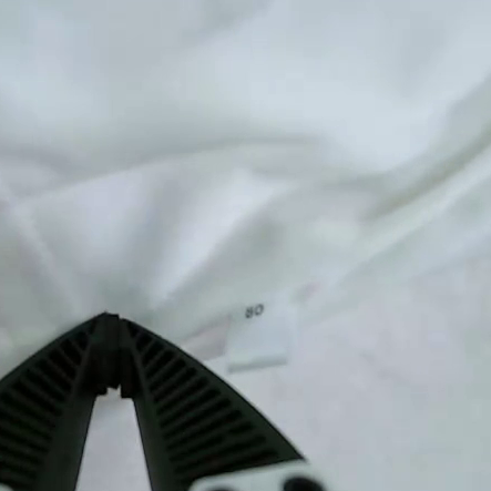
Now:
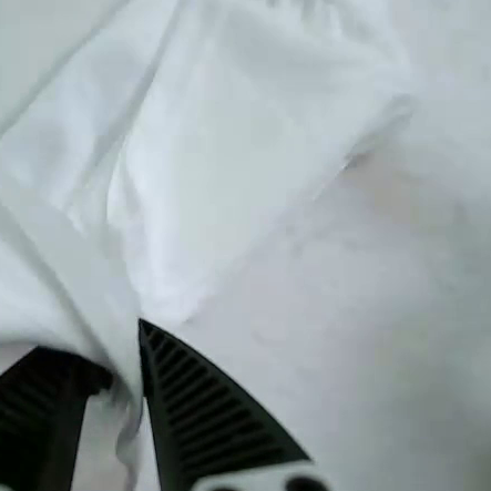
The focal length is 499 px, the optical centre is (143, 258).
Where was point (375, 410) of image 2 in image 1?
out of view
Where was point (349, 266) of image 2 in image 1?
out of view
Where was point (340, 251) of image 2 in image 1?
out of view
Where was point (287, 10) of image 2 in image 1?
out of view
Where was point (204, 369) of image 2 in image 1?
on the gripper
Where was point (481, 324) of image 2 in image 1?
out of view
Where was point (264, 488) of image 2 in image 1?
on the gripper
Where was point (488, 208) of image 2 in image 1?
out of view
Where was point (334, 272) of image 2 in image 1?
out of view
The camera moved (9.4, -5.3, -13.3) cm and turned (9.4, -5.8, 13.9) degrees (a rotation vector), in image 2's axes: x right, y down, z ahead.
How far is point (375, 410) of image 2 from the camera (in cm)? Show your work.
Same point in image 1: out of view, so can't triangulate
Depth by eye ≈ 24.9 cm
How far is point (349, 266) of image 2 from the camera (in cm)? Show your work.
Same point in image 1: out of view, so can't triangulate
Depth by eye ≈ 23.4 cm
